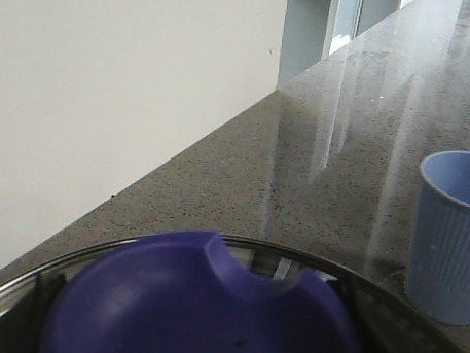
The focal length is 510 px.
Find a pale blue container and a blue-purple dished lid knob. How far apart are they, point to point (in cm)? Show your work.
Pale blue container: pixel (469, 243), depth ~ 33.7 cm
Blue-purple dished lid knob: pixel (170, 341), depth ~ 8.9 cm
Offset in the image plane ~ 18.4 cm
Depth offset = 33.7 - 8.9 = 24.8 cm
Straight-line distance = sqrt(offset in the image plane**2 + depth offset**2) = sqrt(18.4**2 + 24.8**2) = 30.9 cm
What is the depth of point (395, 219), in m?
0.477
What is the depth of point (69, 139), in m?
0.414
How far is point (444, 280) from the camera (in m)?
0.361
